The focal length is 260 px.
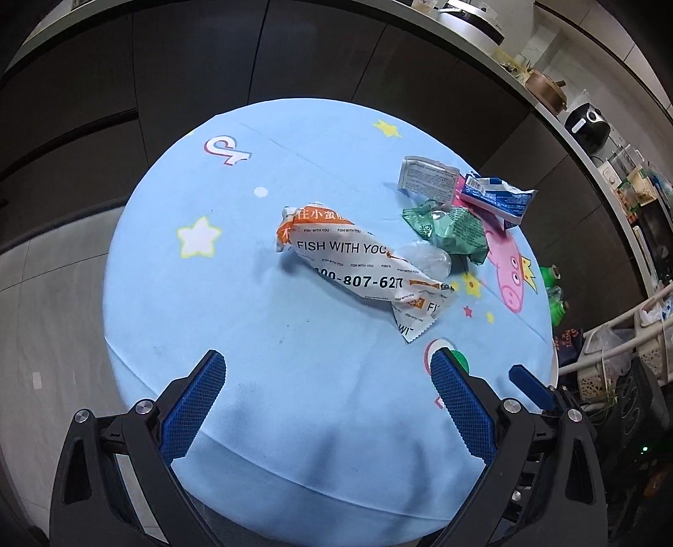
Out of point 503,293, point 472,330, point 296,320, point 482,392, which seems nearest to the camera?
point 482,392

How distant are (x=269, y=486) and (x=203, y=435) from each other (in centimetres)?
5.4

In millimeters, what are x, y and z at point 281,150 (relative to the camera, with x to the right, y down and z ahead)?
(-54, -146, 256)

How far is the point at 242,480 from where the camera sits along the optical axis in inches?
4.82

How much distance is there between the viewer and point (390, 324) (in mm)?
206

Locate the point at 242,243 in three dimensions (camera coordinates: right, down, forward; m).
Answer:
(-0.070, -0.031, 0.196)

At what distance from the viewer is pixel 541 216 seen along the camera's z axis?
3.366 feet

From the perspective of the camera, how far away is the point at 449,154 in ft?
1.256

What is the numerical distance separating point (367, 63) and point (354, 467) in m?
0.919

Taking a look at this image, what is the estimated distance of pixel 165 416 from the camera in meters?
0.062

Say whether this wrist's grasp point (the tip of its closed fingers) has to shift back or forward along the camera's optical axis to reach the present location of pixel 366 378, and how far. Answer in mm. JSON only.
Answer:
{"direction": "forward", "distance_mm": 50}

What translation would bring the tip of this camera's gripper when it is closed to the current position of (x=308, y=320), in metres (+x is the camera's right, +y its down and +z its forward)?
(-0.016, -0.007, 0.056)

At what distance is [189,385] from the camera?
3.15 inches

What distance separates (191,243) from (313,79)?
714mm

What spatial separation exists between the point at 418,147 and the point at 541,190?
121.6 centimetres

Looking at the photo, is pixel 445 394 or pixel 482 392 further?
pixel 445 394

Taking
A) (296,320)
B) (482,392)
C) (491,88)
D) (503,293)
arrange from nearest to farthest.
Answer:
(482,392)
(296,320)
(503,293)
(491,88)

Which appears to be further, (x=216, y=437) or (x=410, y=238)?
(x=410, y=238)

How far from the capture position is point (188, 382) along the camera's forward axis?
8.1 centimetres

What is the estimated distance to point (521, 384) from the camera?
0.575ft

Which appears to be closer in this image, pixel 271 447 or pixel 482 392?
pixel 482 392

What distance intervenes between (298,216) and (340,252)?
3.9 centimetres

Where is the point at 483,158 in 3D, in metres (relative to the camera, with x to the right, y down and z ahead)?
(0.921, -0.746, 1.226)

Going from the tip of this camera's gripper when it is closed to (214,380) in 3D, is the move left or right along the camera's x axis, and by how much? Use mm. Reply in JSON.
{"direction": "left", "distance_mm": 50}

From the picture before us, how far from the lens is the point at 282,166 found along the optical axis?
246mm

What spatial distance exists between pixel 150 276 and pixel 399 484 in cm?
24.6

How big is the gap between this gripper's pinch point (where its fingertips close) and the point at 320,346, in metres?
0.052
